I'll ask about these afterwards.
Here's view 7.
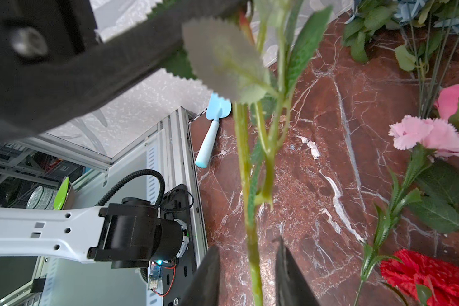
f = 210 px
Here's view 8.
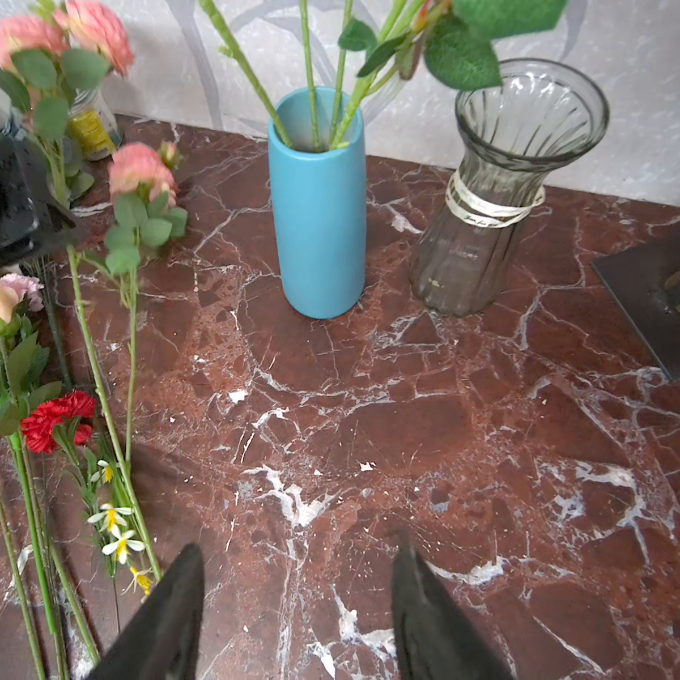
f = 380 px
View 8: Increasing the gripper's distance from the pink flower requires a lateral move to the right.
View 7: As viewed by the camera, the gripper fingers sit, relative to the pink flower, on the left.
